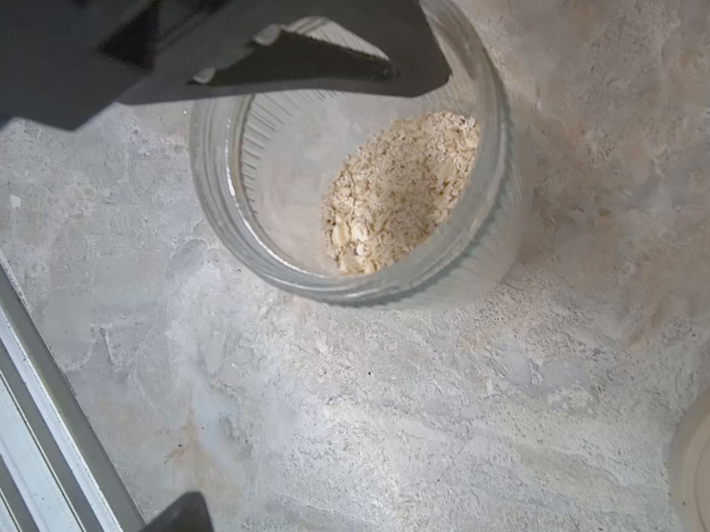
Looking at this photo, is the surface at (x=273, y=529) farther from the camera than the surface at (x=619, y=30)?
Answer:
yes
Looking at this photo, is the surface at (x=694, y=434) farther from the camera than the surface at (x=132, y=259)?
Answer:
no
camera to the surface at (x=523, y=141) distance pls
Report lengths in cm. Just the number.
Answer:
24.0
In this picture, how far from the camera is the surface at (x=434, y=337) in cm? Just the number.
Answer:
25.1
